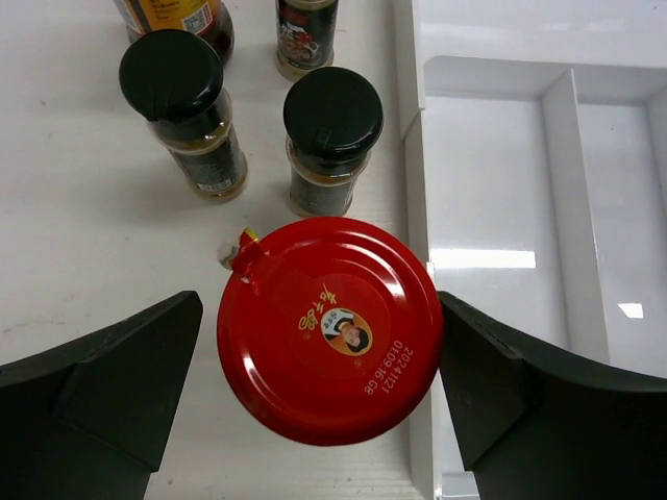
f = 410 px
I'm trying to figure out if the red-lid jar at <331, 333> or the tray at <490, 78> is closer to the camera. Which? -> The red-lid jar, I think.
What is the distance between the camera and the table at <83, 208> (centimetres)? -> I'd estimate 25.2 centimetres.
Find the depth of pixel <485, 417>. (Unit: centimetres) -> It's 9.7 centimetres away.
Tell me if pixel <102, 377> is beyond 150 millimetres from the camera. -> no
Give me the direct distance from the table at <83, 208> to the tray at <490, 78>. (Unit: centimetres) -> Just about 27.3 centimetres.
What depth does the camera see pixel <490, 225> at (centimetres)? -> The camera is 26.6 centimetres from pixel <490, 225>.
